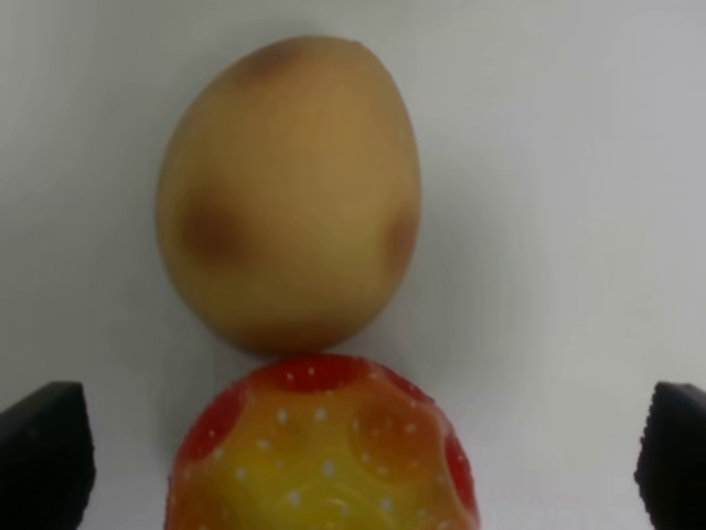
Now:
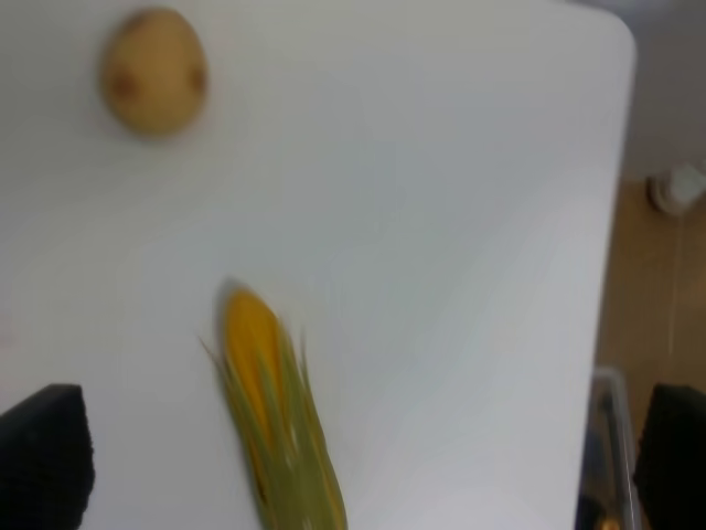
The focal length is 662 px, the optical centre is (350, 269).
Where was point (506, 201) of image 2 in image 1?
out of view
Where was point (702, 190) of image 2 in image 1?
out of view
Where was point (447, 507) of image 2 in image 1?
out of view
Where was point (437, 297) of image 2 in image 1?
out of view
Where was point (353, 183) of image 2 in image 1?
hidden
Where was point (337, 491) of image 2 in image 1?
out of view
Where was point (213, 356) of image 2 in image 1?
out of view
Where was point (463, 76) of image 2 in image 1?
out of view
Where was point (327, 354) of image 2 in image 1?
out of view
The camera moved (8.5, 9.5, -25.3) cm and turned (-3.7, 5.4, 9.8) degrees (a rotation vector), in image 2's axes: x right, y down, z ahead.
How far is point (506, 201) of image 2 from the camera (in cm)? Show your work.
Match in image 1: out of view, so can't triangulate
Depth ~ 46.8 cm
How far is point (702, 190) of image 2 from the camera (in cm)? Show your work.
Match in image 1: out of view, so can't triangulate
Depth ~ 126.0 cm
